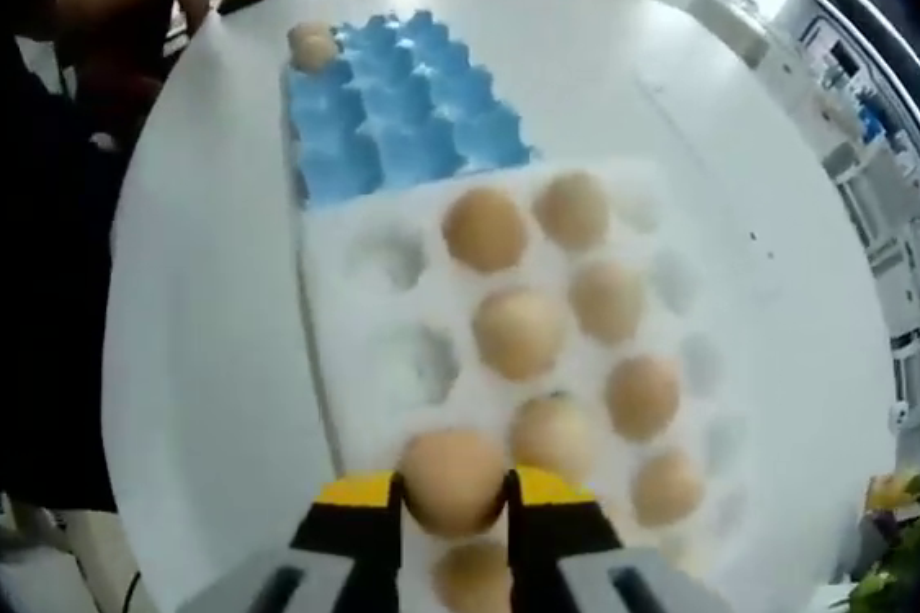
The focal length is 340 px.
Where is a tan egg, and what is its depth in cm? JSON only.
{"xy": [486, 232], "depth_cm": 15.6}
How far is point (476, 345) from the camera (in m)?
0.15
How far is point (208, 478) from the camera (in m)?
0.14
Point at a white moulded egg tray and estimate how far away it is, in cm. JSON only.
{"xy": [394, 303], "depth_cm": 15.4}
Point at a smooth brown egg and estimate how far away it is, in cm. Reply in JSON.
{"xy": [572, 210], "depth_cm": 16.2}
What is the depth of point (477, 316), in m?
0.15
